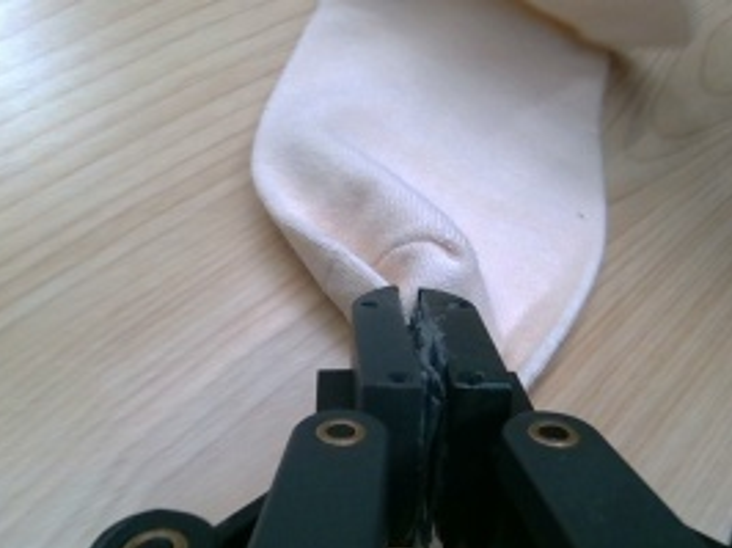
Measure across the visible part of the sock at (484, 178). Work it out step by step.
Real span ≈ 8.3 cm
Opposite edges: (273, 95), (604, 225)
Apparent span = √((604 − 273)² + (225 − 95)²) = 356 px
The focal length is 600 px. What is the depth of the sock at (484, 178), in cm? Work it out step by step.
Distance = focal length × real span / apparent span = 600 × 8.3 / 356 = 14.0 cm
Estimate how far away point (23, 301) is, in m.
0.110
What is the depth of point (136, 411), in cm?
10.3
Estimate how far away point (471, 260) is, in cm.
10.7
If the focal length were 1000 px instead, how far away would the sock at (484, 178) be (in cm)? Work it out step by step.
Distance = focal length × real span / apparent span = 1000 × 8.3 / 356 = 23.3 cm
